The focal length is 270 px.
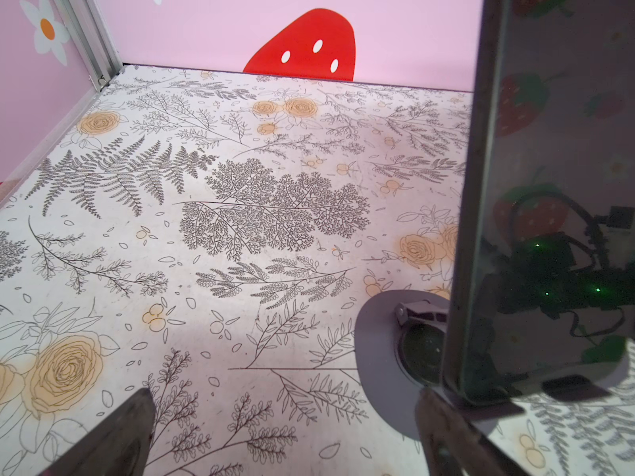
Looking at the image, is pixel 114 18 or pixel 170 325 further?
pixel 114 18

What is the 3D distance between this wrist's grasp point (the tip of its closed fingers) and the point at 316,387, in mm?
62

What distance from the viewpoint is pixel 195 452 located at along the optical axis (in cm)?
12.2

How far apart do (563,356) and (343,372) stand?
94mm

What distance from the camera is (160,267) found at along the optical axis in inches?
6.93

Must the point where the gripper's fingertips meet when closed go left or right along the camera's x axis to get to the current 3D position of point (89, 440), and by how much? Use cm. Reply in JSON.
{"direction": "left", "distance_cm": 4.8}

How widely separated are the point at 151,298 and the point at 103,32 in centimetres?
38.5

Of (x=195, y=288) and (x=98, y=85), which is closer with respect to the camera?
(x=195, y=288)

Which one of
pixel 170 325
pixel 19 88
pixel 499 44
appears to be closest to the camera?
pixel 499 44

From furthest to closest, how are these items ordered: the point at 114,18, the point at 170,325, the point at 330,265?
the point at 114,18 → the point at 330,265 → the point at 170,325

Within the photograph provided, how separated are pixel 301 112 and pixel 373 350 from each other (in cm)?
25.0

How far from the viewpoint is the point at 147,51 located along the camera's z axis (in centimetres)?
36.0

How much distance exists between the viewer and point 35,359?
0.436 ft

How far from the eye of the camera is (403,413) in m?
0.15

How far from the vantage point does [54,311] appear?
0.15 metres

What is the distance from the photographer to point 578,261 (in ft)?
0.31

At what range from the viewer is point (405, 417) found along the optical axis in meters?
0.14

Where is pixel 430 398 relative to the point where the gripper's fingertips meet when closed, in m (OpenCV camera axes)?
(0.047, -0.007, -0.003)

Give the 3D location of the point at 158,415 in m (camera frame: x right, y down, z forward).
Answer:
(-0.084, 0.087, 0.128)

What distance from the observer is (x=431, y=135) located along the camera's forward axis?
0.31 metres

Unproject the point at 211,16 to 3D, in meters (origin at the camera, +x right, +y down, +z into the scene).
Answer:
(-0.137, -0.264, 0.338)

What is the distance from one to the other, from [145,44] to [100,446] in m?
0.46

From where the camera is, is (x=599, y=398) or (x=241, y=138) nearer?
(x=599, y=398)

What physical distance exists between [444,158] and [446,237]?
0.326ft

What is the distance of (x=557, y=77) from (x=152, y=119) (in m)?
0.32

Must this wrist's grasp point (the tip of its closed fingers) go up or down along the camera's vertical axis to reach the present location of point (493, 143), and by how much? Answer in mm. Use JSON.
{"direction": "up", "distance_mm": 79}

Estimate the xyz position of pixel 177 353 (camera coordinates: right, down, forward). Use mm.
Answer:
(-83, 64, 146)
